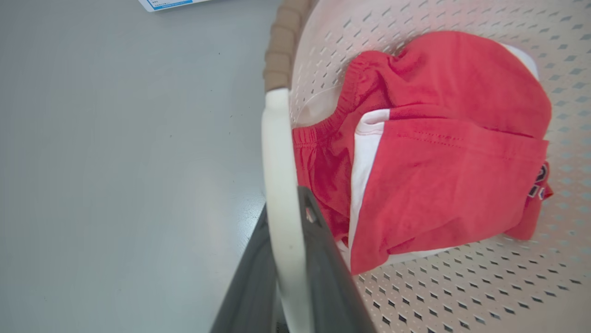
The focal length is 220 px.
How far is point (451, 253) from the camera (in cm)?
20.2
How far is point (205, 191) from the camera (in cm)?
22.8
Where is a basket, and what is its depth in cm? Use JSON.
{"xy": [501, 285], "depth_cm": 17.2}
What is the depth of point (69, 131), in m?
0.22
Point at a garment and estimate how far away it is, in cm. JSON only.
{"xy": [452, 95], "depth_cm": 15.8}
